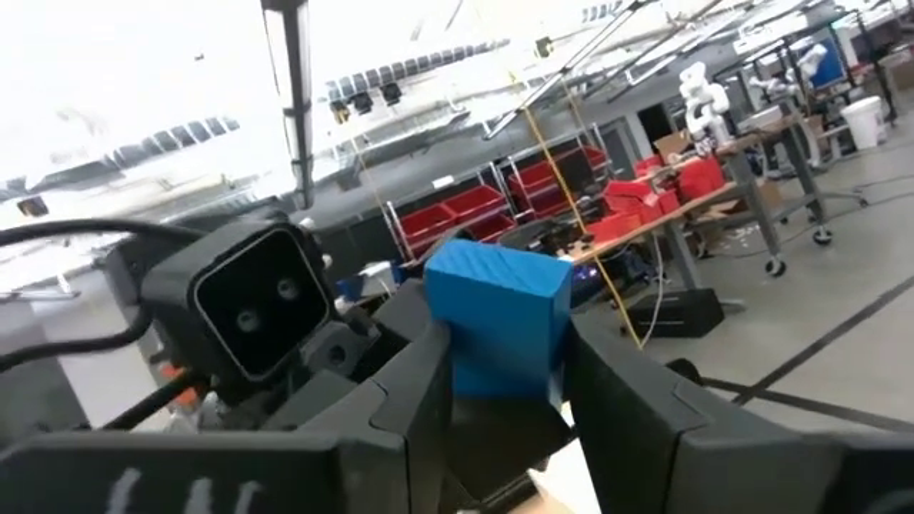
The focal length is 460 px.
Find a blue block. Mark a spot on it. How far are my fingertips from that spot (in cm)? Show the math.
Where the fingertips would meet: at (502, 339), depth ≈ 10.9 cm
Blue block: at (496, 287), depth ≈ 9.0 cm
Ahead = object depth − fingertip depth = 9.0 − 10.9 = -1.9 cm
Right of the fingertips ≈ -0.3 cm
Down from the fingertips ≈ -1.3 cm
Total distance = √(ahead² + right² + down²) = √((-1.9)² + (-0.3)² + (-1.3)²) = 2.3 cm
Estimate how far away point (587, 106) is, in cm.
470.4
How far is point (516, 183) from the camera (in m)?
4.560
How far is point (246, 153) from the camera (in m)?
3.726
